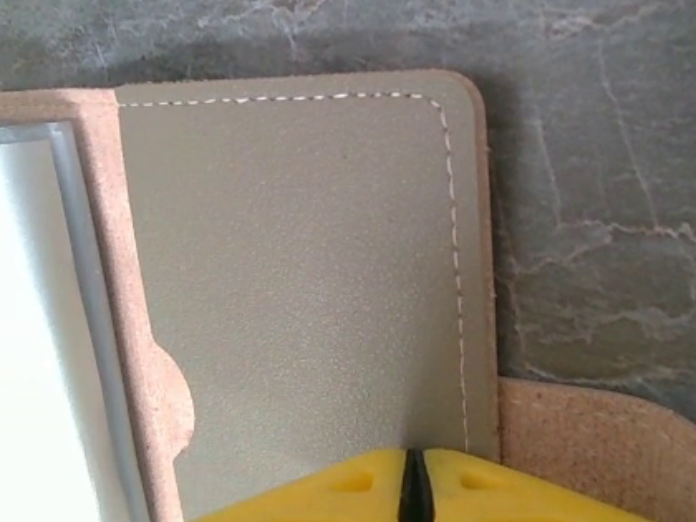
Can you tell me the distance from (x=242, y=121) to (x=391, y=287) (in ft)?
0.103

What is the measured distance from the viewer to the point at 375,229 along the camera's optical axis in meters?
0.086

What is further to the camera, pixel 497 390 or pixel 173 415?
pixel 173 415

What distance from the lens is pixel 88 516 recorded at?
0.127m

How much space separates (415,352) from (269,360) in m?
0.025

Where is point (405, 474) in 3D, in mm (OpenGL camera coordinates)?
(7, -26, -80)

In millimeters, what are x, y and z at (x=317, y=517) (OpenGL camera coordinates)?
(-3, -28, -71)

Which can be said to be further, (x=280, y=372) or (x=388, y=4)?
(x=280, y=372)

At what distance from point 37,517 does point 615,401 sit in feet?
0.372

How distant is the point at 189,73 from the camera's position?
10.3 cm

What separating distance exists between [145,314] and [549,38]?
0.260ft

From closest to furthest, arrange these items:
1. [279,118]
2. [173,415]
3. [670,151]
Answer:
[670,151], [279,118], [173,415]

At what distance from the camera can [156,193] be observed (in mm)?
104

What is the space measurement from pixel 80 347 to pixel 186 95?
0.050 m

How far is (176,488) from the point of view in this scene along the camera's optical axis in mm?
124

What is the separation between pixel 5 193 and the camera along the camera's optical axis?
110 mm

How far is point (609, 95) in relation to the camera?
69 millimetres

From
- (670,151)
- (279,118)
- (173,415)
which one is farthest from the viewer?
(173,415)

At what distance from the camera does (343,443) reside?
100 millimetres

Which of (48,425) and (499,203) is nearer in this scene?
(499,203)

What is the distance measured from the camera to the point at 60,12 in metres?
0.115

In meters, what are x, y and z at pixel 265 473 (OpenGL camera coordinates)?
(-0.013, -0.035, -0.110)
